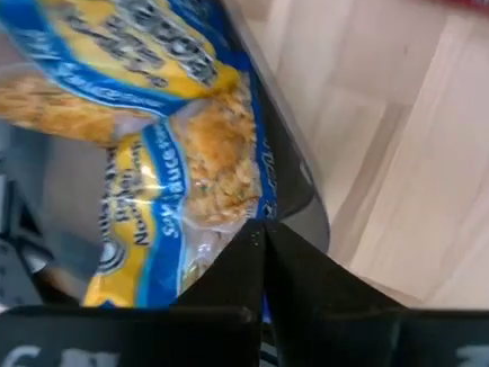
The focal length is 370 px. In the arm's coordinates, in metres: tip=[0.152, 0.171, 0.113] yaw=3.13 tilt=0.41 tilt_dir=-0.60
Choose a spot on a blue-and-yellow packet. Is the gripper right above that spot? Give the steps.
Blue-and-yellow packet: at (167, 205)
Going straight down, the gripper lands at: (311, 174)
Gap right in the picture ~ -0.067 m
Gap up in the picture ~ -0.012 m
Picture right, in the arm's axes = (cos(yaw), sin(yaw)) = (cos(3.13), sin(3.13)) = (-1.000, 0.012)
Picture up, in the arm's axes = (-sin(yaw), cos(yaw)) = (-0.012, -1.000)
Move = gap right * picture right + gap up * picture up = -0.067 * (-1.000, 0.012) + (-0.012) * (-0.012, -1.000) = (0.067, 0.011) m
Goal = tip + move = (0.152, 0.171) + (0.067, 0.011) = (0.219, 0.182) m
Length of the move = sqrt(0.067**2 + 0.011**2) = 0.068 m
Lined up (within 0.02 m)? 0.068 >= 0.02, so no
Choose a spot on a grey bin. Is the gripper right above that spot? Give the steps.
Grey bin: at (296, 205)
Going straight down, the gripper lands at: (311, 174)
Gap right in the picture ~ -0.009 m
Gap up in the picture ~ -0.020 m
Picture right, in the arm's axes = (cos(yaw), sin(yaw)) = (cos(3.13), sin(3.13)) = (-1.000, 0.012)
Picture up, in the arm's axes = (-sin(yaw), cos(yaw)) = (-0.012, -1.000)
Move = gap right * picture right + gap up * picture up = -0.009 * (-1.000, 0.012) + (-0.020) * (-0.012, -1.000) = (0.009, 0.020) m
Goal = tip + move = (0.152, 0.171) + (0.009, 0.020) = (0.161, 0.191) m
Length of the move = sqrt(0.009**2 + 0.020**2) = 0.022 m
Lined up (within 0.02 m)? 0.022 >= 0.02, so no
